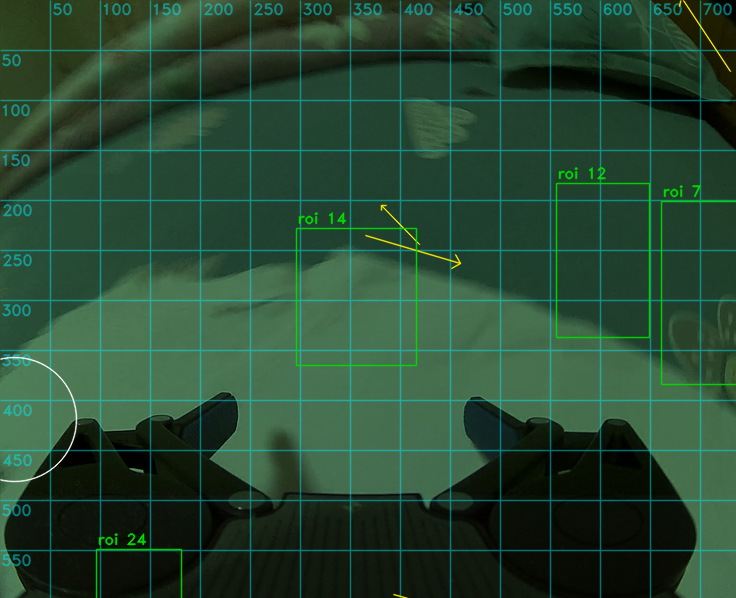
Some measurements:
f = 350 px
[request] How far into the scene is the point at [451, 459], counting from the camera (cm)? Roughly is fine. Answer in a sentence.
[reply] The point at [451, 459] has a depth from the camera of 16cm.
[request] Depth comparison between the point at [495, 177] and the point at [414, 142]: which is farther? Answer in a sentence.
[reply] Comparing how far the point at [495, 177] and the point at [414, 142] are from the camera, the farther is the point at [414, 142].
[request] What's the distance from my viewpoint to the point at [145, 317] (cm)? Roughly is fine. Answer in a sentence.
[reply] The point at [145, 317] sits 25cm from the camera.
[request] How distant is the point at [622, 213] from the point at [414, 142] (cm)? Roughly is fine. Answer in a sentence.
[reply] The direct distance between the point at [414, 142] and the point at [622, 213] works out to 21cm.
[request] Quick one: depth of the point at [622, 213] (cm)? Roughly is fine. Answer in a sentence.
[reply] The camera sees the point at [622, 213] at a depth of 24cm.
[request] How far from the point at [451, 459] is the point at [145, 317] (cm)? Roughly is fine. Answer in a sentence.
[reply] The vector from the point at [145, 317] to the point at [451, 459] has a length of 25cm.
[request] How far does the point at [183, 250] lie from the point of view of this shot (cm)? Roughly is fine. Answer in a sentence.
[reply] From the lens, the point at [183, 250] is about 29cm away.
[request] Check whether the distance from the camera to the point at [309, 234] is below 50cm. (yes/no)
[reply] Yes.
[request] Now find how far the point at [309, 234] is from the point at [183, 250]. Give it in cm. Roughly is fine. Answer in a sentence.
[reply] Taking depth into account, the point at [183, 250] and the point at [309, 234] are 13cm apart.
